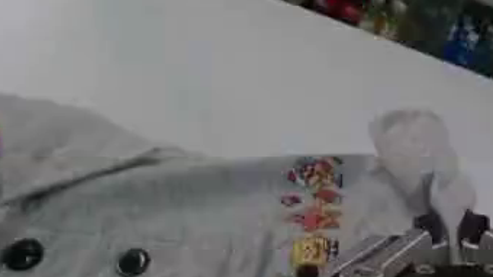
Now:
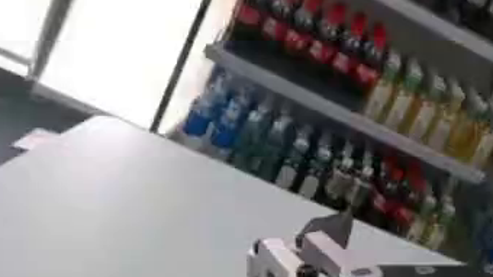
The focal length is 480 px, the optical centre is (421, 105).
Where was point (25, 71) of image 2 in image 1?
out of view
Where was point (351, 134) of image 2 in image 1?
out of view
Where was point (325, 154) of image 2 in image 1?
out of view
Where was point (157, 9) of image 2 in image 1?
out of view
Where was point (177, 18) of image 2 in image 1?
out of view
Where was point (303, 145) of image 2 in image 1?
out of view
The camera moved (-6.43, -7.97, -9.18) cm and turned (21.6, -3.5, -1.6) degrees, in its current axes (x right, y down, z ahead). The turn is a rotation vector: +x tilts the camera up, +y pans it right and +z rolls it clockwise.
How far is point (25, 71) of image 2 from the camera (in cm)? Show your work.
Same point in image 1: out of view, so can't triangulate
Depth by eye ≈ 183.6 cm
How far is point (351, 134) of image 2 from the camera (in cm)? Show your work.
Same point in image 1: out of view, so can't triangulate
Depth by eye ≈ 161.8 cm
